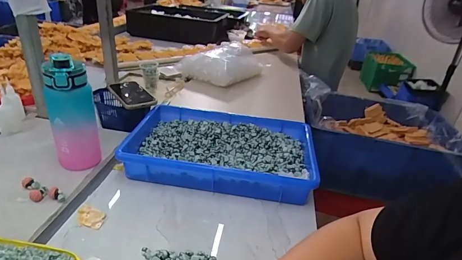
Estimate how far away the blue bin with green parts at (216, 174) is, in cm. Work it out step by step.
Opposite edges: (117, 147), (320, 177)
Real size ≈ 43.3 cm
Size in the image = √((320 - 117)² + (177 - 147)²) = 205 px
Focal length ≈ 320 px
Depth = focal length × real size / size in the image = 320 × 43.3 / 205 = 67.6 cm
